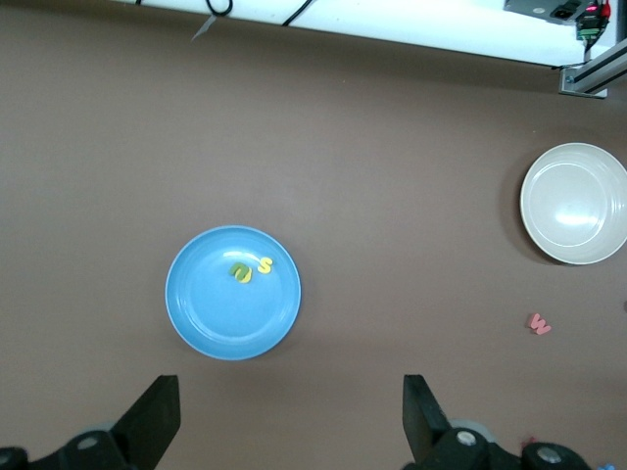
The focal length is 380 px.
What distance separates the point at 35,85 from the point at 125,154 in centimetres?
16.9

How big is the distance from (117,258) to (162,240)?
72 mm

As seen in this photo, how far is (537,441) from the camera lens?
61.2cm

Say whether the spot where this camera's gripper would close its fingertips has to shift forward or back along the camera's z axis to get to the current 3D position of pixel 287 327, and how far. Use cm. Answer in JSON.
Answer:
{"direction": "forward", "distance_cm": 40.2}

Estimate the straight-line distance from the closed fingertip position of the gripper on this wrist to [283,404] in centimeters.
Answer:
46.2

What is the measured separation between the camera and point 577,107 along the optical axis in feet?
2.091

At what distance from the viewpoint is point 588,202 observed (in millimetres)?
623

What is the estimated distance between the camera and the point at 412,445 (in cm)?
13.3

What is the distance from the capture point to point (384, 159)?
23.93 inches

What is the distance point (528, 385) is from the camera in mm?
615

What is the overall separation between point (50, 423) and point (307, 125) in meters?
0.589

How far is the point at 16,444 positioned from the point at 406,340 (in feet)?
1.955

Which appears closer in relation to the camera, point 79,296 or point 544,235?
point 79,296

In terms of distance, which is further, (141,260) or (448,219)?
(448,219)

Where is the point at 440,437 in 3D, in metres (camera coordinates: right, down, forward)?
(0.036, 0.058, 0.111)

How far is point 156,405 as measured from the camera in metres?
0.129

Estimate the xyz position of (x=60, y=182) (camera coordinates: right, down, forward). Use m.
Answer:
(-0.387, -0.086, 0.568)

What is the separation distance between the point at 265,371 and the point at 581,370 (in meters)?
0.519

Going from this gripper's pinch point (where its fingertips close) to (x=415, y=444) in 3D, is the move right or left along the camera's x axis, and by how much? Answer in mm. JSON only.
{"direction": "right", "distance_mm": 45}

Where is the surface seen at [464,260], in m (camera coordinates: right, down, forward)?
(0.240, 0.035, 0.613)

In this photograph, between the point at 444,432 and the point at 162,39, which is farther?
the point at 162,39

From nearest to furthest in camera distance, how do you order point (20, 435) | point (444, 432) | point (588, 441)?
point (444, 432), point (20, 435), point (588, 441)

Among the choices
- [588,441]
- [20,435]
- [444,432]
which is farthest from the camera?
[588,441]

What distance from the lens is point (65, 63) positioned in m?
0.575

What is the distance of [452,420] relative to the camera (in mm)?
602

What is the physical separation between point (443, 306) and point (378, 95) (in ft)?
1.168

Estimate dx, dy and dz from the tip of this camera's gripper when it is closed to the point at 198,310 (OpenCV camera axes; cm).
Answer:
(-16.7, 4.5, 40.5)
